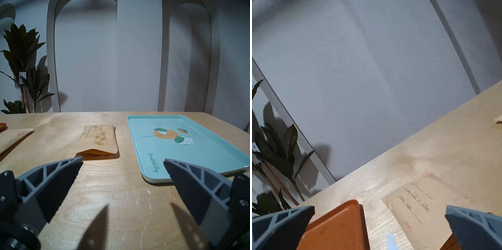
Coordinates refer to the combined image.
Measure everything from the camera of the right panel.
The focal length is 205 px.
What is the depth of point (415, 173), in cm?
39.5
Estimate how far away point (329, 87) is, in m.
1.539
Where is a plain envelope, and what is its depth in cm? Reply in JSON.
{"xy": [424, 212], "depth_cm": 24.2}
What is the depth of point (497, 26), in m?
1.624
